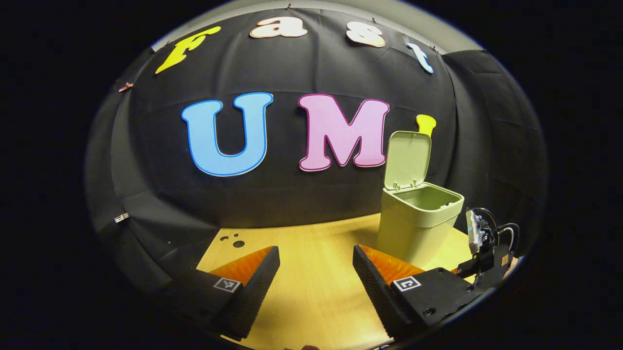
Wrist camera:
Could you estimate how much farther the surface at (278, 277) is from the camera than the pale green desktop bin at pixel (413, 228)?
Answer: 10.9 cm.
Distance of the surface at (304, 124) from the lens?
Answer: 47.7 cm.
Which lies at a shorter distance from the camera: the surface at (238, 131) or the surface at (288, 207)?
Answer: The surface at (238, 131).
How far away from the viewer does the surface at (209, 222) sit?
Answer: 59.0 cm.
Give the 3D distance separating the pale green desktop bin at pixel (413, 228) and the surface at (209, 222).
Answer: 78.4 cm.
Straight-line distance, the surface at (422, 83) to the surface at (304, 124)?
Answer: 63.1 cm.
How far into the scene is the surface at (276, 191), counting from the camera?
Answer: 57.1 cm.
